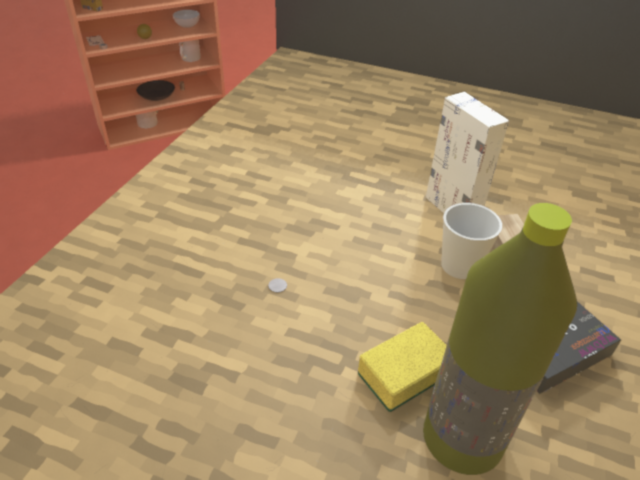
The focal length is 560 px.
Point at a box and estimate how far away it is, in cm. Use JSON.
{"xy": [465, 152], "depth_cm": 80.5}
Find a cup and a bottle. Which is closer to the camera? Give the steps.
Cup: at (470, 226), depth ≈ 79.8 cm
Bottle: at (501, 343), depth ≈ 44.0 cm
Compare the depths: 44.0 < 79.8
Closer: bottle
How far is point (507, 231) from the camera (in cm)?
80.4
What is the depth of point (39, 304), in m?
0.733
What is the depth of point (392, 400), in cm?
61.4
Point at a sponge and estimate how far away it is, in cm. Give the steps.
Position in the image: (402, 366)
Opposite edges: (389, 339), (422, 392)
Span in the image = √((422 − 389)² + (392 − 339)²) = 62 px
True span ≈ 6.9 cm
Distance = focal length × true span / span in the image = 560 × 6.9 / 62 = 62.3 cm
